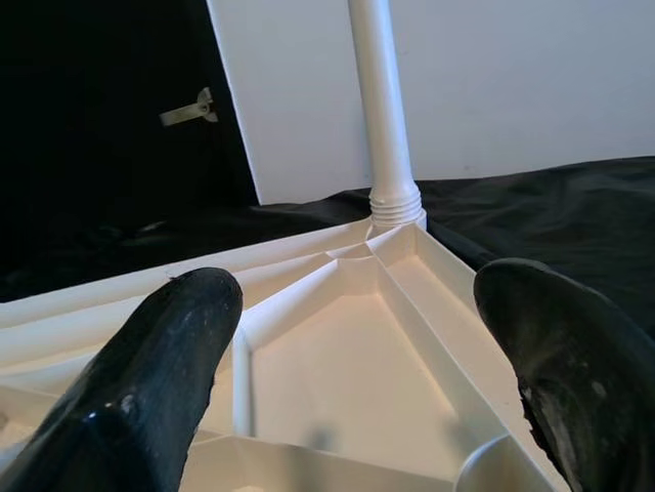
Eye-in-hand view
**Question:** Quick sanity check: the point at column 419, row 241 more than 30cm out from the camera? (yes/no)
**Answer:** yes

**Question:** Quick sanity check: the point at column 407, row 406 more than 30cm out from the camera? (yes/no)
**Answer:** no

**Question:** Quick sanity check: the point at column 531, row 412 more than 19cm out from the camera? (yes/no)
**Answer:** no

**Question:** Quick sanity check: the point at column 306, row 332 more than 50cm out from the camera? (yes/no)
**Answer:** no

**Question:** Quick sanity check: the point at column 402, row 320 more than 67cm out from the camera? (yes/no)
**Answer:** no

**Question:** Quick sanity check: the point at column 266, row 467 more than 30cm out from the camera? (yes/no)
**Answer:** no

